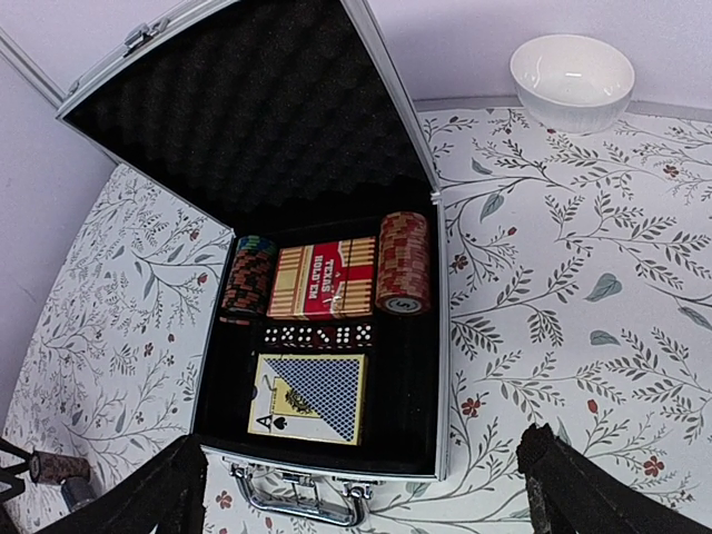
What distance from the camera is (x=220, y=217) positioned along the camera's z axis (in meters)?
0.337

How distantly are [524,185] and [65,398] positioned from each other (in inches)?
24.57

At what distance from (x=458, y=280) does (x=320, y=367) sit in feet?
0.406

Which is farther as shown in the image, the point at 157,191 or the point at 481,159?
the point at 157,191

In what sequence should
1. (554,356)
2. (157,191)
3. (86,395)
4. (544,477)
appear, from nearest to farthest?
(544,477) → (554,356) → (86,395) → (157,191)

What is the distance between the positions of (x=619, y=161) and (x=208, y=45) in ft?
1.100

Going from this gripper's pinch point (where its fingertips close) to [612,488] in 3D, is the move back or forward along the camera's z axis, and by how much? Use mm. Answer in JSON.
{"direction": "back", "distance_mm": 38}

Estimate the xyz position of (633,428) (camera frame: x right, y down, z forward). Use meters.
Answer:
(0.182, 0.108, 0.188)

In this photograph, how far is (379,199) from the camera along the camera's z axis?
30.3 centimetres

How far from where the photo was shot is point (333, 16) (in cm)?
14.9

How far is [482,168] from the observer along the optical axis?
331 millimetres

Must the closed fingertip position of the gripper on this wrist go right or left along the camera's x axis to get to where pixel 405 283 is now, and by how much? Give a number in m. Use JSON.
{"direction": "right", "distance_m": 0.031}

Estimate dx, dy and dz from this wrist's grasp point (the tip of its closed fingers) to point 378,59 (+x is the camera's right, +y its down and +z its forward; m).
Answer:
(0.009, -0.152, 0.073)

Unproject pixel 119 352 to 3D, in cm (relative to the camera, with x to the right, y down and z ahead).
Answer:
(-29.5, 10.8, 39.8)

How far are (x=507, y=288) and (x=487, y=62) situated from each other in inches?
9.71

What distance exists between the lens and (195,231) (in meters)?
0.442

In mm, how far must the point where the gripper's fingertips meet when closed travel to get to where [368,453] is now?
149

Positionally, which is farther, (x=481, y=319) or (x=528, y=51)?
(x=528, y=51)

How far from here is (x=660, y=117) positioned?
11.06 inches

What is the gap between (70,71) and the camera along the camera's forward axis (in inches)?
19.32

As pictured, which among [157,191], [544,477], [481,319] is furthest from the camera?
[157,191]

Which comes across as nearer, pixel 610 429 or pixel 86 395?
pixel 610 429

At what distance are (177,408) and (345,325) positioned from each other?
197mm

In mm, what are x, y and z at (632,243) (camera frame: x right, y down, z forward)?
(216, -17, 245)

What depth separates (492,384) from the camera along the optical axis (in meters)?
0.242

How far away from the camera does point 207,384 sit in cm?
29.4

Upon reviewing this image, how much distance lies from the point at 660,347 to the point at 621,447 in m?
0.075
